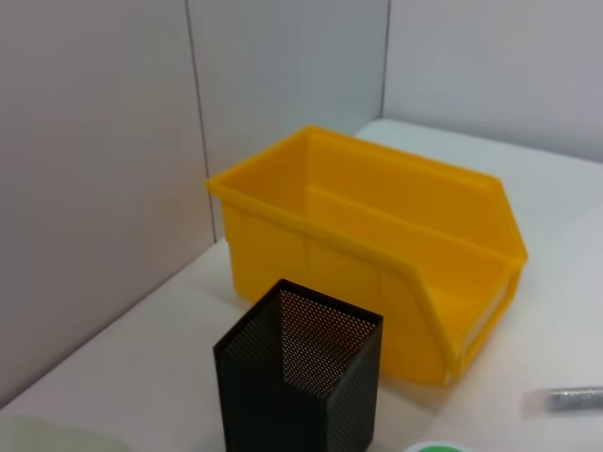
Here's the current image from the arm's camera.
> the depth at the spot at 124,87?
43.6 cm
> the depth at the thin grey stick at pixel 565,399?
41.0 cm
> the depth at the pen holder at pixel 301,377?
39.9 cm
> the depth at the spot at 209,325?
49.0 cm
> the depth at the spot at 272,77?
60.1 cm
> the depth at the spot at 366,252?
38.1 cm
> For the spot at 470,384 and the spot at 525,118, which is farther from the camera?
The spot at 525,118
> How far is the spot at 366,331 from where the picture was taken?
34.6 cm
